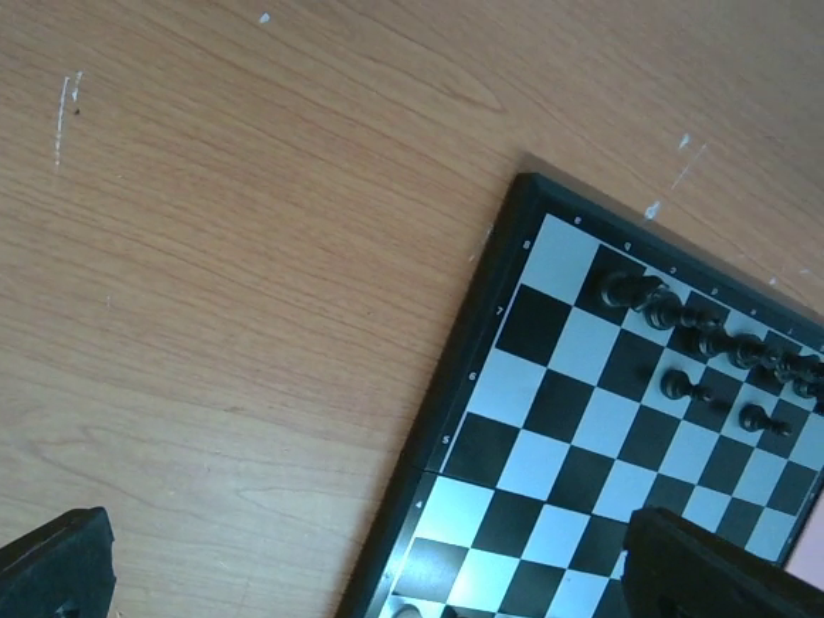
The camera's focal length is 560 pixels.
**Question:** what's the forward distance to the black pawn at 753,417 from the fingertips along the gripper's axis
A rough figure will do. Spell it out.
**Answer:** Nineteen centimetres

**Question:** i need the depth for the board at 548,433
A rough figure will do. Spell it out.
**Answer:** Twenty-seven centimetres

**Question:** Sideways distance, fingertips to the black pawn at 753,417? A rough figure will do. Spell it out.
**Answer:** Right by twenty-one centimetres

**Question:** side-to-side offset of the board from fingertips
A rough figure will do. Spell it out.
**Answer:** Right by nine centimetres

